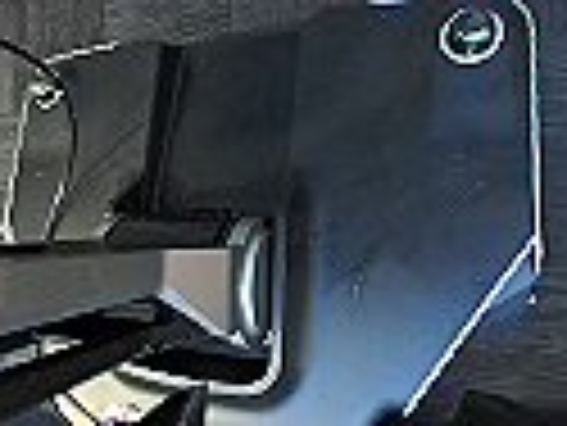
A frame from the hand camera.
Depth to the point at (x=301, y=256), please. I need it in centimeters.
Answer:
It's about 41.1 cm away.
Depth to the point at (x=61, y=106), please. I need it in centimeters.
Answer:
It's about 54.7 cm away.
Depth to the point at (x=474, y=188), please. I need it in centimeters.
Answer:
It's about 37.7 cm away.
Depth to the point at (x=170, y=364), please. I need it in centimeters.
Answer:
It's about 44.2 cm away.
Depth to the point at (x=274, y=355), please. I need it in centimeters.
Answer:
It's about 39.0 cm away.
Depth to the point at (x=483, y=224), please. I need it in centimeters.
Answer:
It's about 36.9 cm away.
Please report the distance between the lens and the point at (x=292, y=147). I need it in centimeters.
Answer:
I'd estimate 43.6 cm.
